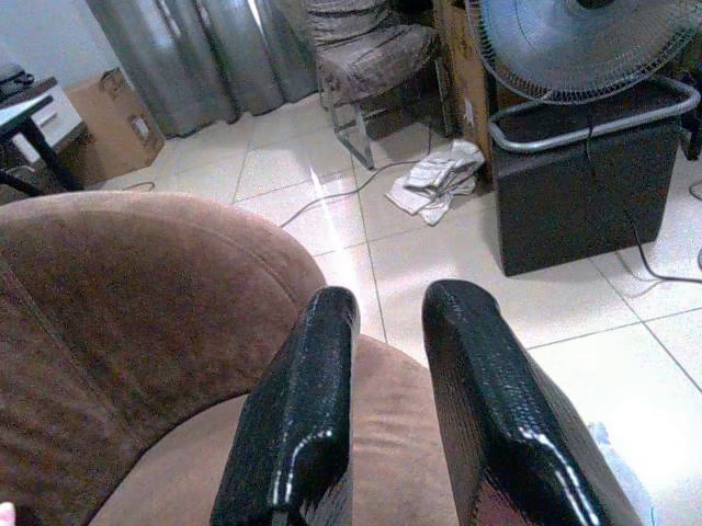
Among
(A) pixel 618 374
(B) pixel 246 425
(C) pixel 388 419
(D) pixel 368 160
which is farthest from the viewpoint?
(D) pixel 368 160

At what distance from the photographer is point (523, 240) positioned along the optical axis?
1.030m

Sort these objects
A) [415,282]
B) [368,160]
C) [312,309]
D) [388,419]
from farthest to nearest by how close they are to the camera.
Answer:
[368,160] > [415,282] > [388,419] > [312,309]

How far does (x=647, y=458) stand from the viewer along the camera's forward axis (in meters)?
0.735

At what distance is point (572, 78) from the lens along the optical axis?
2.940 ft

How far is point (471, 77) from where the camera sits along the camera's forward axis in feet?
4.177

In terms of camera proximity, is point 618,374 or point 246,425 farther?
point 618,374

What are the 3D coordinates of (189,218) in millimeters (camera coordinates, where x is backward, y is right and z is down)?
(-545, -202, -55)

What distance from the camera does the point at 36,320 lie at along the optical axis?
51.4cm

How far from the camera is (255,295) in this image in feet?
1.788

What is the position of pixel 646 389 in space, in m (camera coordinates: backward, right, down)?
(-0.814, 0.533, 0.230)

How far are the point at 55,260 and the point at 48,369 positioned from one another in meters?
0.128

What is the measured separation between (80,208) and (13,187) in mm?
687

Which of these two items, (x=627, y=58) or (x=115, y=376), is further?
(x=627, y=58)

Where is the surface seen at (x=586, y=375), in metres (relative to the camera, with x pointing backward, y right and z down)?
(-0.864, 0.448, 0.216)

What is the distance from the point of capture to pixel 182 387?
589mm

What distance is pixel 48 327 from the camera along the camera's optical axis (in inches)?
20.45

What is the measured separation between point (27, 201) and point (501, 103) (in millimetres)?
999

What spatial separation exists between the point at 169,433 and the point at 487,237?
927 millimetres

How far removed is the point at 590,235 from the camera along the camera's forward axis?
1.033m

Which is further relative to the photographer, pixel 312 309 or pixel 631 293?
pixel 631 293

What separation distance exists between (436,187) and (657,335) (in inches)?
27.78

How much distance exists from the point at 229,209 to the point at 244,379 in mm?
227
